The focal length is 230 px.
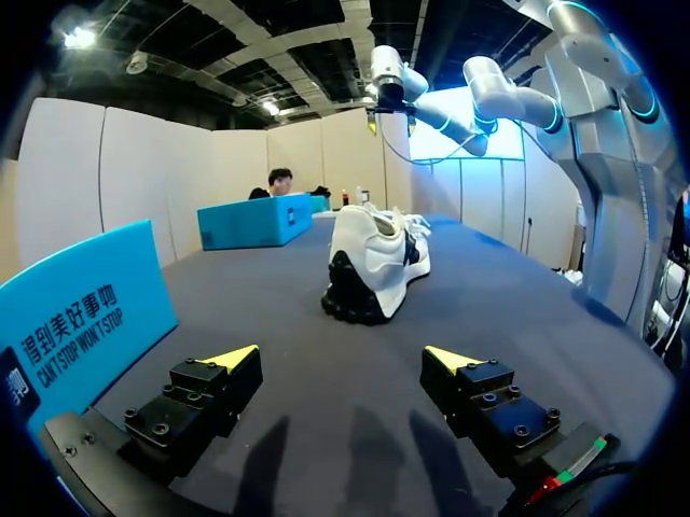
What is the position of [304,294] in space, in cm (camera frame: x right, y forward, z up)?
(-5.5, 32.3, -4.4)

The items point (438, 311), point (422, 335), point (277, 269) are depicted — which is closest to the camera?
point (422, 335)

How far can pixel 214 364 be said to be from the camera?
0.07 metres

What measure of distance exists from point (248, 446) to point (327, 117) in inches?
114.98

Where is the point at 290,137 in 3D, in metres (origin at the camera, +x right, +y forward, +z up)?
(-0.678, 2.578, 1.642)

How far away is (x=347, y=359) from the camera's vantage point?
0.623 feet

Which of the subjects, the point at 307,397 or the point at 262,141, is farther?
the point at 262,141

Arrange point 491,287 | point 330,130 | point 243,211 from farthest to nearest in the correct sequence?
point 330,130
point 243,211
point 491,287

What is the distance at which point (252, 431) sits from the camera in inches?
4.50

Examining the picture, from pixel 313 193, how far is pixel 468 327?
2.11m

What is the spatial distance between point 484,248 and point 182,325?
639 mm

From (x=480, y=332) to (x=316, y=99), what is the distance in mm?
5815

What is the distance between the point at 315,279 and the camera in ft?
1.24

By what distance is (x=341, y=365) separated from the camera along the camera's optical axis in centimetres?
18.2

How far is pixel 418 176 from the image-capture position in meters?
2.16

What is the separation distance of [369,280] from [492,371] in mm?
174

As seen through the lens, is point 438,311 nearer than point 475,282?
Yes

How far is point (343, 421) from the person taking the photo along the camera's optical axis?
12.6 centimetres

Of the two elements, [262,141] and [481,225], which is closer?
[481,225]

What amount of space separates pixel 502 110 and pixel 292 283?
666 mm

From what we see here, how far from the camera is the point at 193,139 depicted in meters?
1.82

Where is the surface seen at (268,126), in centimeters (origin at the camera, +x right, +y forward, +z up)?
(-200.6, 515.1, 373.4)

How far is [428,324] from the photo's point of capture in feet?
0.75
